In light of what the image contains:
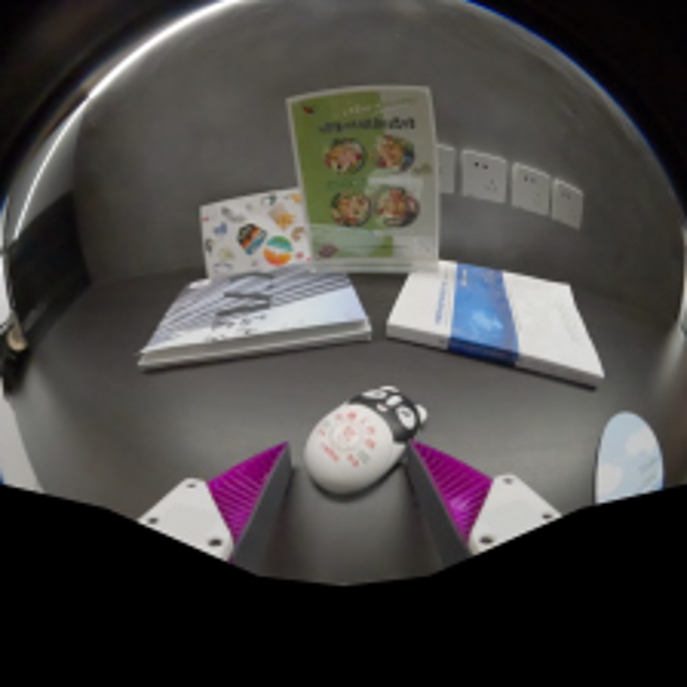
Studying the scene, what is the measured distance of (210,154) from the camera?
1.264 feet

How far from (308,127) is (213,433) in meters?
0.413

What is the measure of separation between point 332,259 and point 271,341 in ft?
0.657

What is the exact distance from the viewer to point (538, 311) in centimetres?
30.9

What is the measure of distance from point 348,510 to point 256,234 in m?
0.457

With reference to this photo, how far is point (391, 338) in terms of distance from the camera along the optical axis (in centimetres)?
31.3

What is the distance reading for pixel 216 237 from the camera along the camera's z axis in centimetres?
44.1

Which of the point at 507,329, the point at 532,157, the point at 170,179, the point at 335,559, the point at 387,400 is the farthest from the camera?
the point at 170,179

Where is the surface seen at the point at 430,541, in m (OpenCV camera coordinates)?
(0.058, 0.134, 0.135)

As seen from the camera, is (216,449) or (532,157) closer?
(216,449)

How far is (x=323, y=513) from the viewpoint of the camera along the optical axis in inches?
6.26

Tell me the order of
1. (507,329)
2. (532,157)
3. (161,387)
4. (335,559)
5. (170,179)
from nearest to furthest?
(335,559)
(161,387)
(507,329)
(532,157)
(170,179)

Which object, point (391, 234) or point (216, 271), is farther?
point (216, 271)

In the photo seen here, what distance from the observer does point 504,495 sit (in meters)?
0.079

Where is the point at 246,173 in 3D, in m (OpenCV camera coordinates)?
(-0.185, -0.323, 0.412)

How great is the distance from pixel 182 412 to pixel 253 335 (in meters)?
0.116

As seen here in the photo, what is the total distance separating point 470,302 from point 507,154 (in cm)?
31.0

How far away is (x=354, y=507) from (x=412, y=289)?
28.4cm

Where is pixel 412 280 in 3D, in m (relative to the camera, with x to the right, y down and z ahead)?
(0.101, -0.091, 0.379)

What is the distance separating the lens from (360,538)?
14.3 centimetres

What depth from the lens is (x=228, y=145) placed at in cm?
37.5

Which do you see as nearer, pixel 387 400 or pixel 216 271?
pixel 387 400

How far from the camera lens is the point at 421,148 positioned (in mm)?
295
